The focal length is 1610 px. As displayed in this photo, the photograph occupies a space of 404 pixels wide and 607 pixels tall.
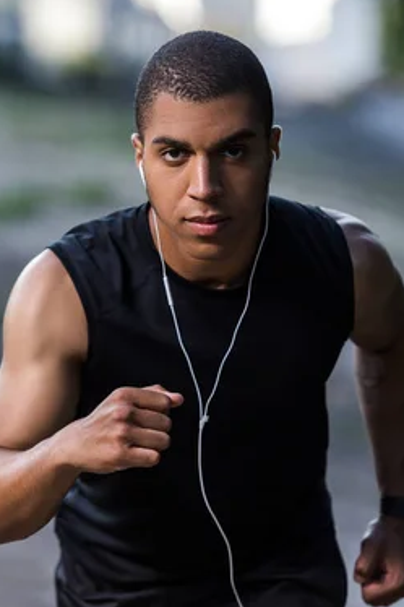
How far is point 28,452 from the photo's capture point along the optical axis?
237 cm

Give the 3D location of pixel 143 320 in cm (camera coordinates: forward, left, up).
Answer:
(259, 9, -3)

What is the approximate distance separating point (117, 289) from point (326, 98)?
40.3 metres

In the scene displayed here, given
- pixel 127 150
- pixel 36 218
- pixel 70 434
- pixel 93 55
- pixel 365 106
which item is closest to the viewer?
pixel 70 434

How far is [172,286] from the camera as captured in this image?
8.60 ft

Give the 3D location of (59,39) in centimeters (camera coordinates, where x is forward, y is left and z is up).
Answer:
(3735, 332, 613)

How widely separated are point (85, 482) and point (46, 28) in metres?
39.8

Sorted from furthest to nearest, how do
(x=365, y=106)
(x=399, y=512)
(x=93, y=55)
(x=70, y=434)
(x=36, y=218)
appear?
1. (x=365, y=106)
2. (x=93, y=55)
3. (x=36, y=218)
4. (x=399, y=512)
5. (x=70, y=434)

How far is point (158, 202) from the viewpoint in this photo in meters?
2.52

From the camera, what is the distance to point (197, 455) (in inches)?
104

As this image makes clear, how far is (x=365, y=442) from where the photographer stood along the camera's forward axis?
9.47 metres

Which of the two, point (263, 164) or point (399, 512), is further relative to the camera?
point (399, 512)

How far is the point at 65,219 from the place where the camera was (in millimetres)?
15649

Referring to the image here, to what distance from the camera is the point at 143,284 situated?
2614 mm

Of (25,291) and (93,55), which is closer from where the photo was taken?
(25,291)

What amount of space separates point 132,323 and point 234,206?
0.25 metres

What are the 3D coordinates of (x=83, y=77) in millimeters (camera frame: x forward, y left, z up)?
(32657, 2408, 4601)

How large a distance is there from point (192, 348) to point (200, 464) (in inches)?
7.9

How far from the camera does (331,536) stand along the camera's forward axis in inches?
114

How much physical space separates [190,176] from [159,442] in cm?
48

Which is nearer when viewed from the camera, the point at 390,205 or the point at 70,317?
the point at 70,317

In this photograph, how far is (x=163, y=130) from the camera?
248cm

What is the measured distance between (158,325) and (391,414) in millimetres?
682
